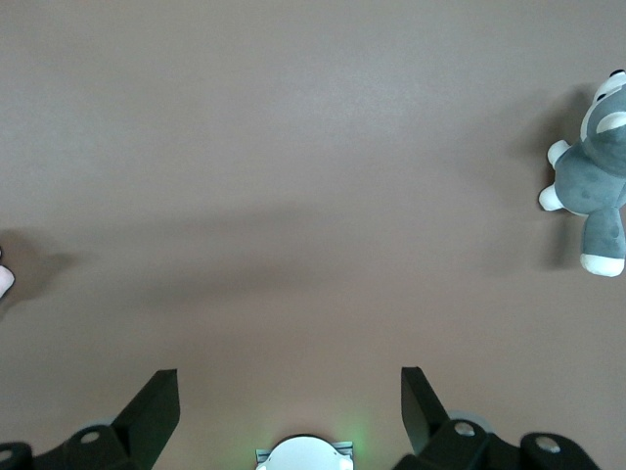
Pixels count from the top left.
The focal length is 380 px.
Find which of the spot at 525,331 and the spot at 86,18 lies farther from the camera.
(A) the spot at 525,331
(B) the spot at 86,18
(A)
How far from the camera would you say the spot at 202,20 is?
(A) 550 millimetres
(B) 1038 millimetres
(A)
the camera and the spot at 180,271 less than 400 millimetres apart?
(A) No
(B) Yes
(A)
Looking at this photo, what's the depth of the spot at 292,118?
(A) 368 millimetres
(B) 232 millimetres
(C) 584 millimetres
(C)
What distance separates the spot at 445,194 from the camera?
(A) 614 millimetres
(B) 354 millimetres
(A)
